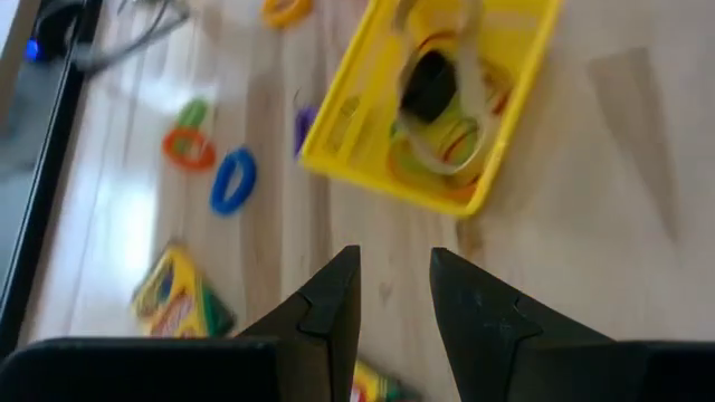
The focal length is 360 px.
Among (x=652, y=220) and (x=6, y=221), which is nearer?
(x=652, y=220)

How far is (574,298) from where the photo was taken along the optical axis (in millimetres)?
192

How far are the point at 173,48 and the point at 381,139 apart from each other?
0.329 metres

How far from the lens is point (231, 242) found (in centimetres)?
30.3

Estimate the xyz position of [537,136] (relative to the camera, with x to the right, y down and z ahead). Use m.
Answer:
(0.111, -0.042, 0.225)

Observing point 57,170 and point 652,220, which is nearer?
point 652,220

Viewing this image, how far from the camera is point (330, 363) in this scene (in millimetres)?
63

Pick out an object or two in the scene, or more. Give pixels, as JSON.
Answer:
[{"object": "small yellow ring", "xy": [285, 10]}]

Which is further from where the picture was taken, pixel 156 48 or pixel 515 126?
pixel 156 48

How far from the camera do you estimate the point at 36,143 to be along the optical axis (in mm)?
496

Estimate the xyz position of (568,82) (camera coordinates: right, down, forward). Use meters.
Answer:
(0.132, -0.077, 0.227)

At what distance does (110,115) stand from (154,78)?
0.259ft

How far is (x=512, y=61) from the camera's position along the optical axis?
24.1cm

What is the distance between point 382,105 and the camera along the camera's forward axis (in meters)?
0.257

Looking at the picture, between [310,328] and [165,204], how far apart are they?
34.5 centimetres

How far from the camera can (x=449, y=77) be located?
23.6cm

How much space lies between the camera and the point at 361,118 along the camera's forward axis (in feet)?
0.806

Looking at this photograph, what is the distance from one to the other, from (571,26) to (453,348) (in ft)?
0.804
